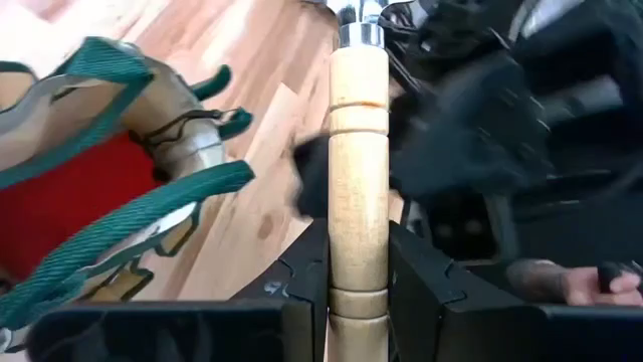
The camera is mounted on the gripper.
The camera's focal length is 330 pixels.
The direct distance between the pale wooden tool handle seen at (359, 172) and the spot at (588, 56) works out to 0.119 m.
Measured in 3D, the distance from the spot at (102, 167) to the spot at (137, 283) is 0.127 m.
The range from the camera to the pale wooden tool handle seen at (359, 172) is 0.092 m.
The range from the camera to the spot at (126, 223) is 0.135 m.
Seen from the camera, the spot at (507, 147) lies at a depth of 0.151 m.
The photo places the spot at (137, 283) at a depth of 0.229 m.
